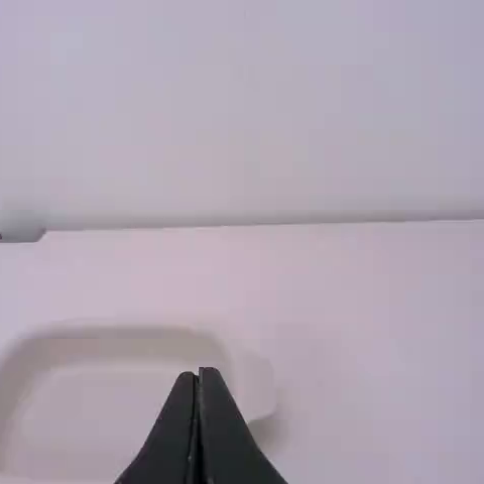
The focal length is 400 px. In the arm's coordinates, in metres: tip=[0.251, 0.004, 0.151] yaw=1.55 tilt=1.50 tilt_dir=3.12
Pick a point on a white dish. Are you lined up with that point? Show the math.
White dish: pixel (57, 408)
Where the gripper would land if it went straight down: below the image
Gap right in the image ≈ -0.116 m
Gap up in the image ≈ 0.143 m
Image right, in the arm's axes = (cos(yaw), sin(yaw)) = (cos(1.55), sin(1.55)) = (0.021, 1.000)
Image up, in the arm's axes = (-sin(yaw), cos(yaw)) = (-1.000, 0.021)
Move = gap right × image right + gap up × image up = -0.116 × (0.021, 1.000) + 0.143 × (-1.000, 0.021) = (-0.145, -0.113) m
New position = tip + move = (0.251, 0.004) + (-0.145, -0.113) = (0.106, -0.109) m
Length of the move = √((-0.145)² + (-0.113)²) = 0.184 m
Lined up (within 0.02 m)? 0.184 ≥ 0.02, so no
